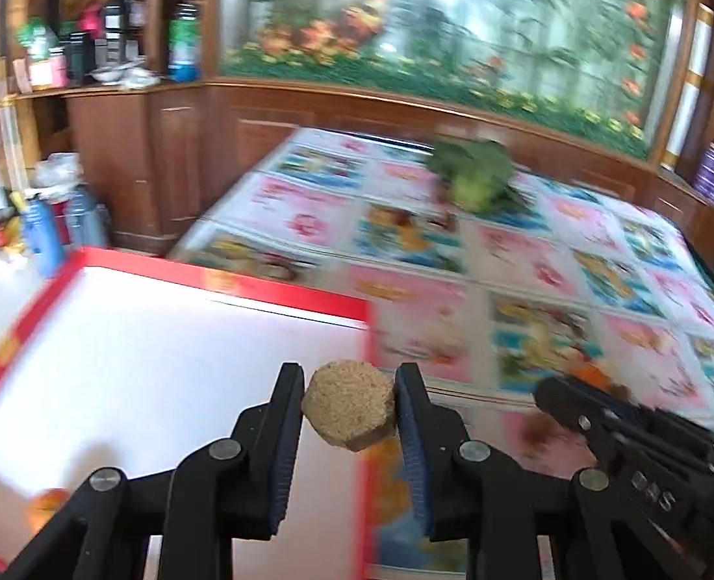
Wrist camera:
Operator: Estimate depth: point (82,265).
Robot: 29.3 centimeters
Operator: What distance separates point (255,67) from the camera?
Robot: 127.4 centimeters
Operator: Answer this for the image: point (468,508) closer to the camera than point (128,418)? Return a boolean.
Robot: true
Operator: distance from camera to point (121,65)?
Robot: 116.6 centimeters
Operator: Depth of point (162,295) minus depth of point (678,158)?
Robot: -96.2 centimeters
